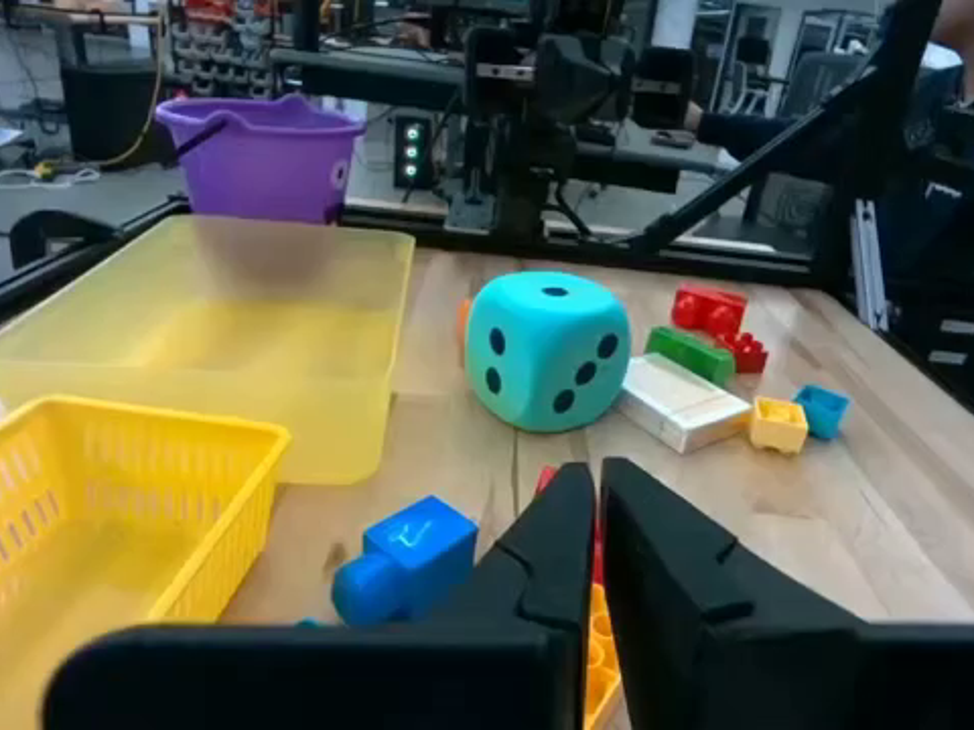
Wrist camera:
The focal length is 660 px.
Not the length, the width: how wide is the teal die at 546,349 in cm? Tell me briefly.
Looks like 10.5 cm.
